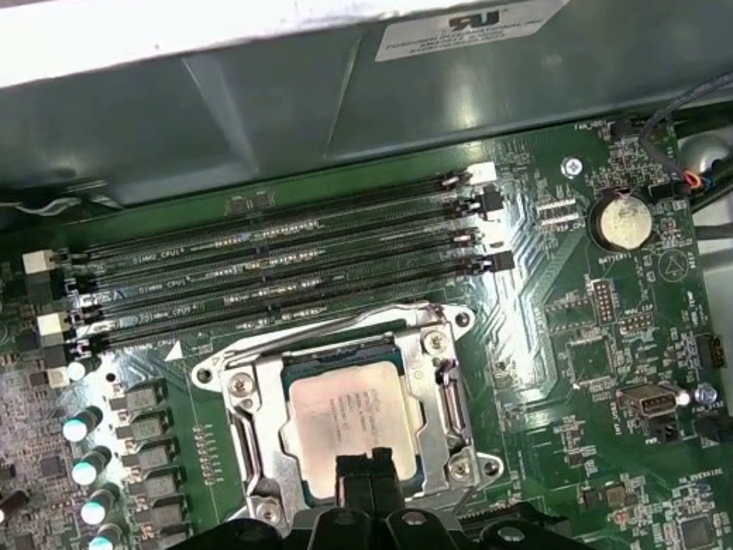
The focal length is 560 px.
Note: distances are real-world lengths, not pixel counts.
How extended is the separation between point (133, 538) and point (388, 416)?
99mm

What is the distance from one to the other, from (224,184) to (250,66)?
10.5 cm

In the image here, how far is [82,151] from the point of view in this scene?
12.6 cm

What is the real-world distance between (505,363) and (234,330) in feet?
0.325

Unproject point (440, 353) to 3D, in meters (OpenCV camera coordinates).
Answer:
(0.026, 0.027, 0.200)

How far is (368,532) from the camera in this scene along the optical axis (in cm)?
10.5

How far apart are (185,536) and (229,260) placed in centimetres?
9.6

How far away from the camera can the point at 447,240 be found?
7.93 inches

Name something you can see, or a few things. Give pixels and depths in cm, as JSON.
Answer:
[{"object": "socket", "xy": [255, 447], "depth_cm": 19.4}]

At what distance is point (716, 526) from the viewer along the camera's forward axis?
0.224 metres

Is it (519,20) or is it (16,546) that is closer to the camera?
(519,20)

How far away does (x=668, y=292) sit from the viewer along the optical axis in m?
0.218

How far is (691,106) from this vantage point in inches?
9.22

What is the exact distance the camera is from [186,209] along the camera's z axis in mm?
192

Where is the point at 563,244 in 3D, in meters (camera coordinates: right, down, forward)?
(0.073, -0.011, 0.212)

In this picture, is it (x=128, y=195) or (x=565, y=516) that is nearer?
(x=128, y=195)

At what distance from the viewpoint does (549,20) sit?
97 millimetres

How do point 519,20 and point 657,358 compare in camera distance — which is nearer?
point 519,20
